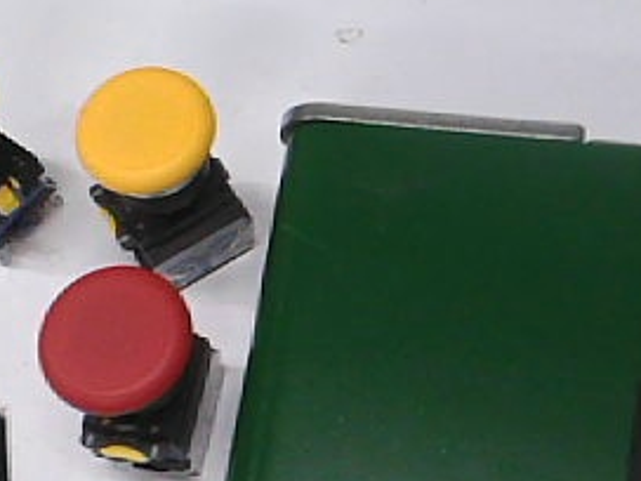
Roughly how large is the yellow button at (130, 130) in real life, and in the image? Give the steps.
Real span: about 3.7 cm
Edges: (76, 130), (215, 130)
Apparent span = 215 - 76 = 139 px
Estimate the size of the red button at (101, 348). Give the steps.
Real span: about 3.7 cm
Edges: (47, 380), (182, 302)
Apparent span = sqrt((182 - 47)^2 + (380 - 302)^2) = 156 px
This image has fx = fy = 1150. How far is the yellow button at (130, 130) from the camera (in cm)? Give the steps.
Distance = focal length * real span / apparent span = 1150 * 3.7 / 139 = 30.6 cm
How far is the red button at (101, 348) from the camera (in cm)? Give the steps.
Distance = focal length * real span / apparent span = 1150 * 3.7 / 156 = 27.3 cm
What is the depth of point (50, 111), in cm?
40.2
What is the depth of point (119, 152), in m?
0.306
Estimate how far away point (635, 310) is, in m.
0.284
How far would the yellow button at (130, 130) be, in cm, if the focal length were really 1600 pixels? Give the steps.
Distance = focal length * real span / apparent span = 1600 * 3.7 / 139 = 42.6 cm
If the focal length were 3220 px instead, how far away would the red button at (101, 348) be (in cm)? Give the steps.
Distance = focal length * real span / apparent span = 3220 * 3.7 / 156 = 76.4 cm
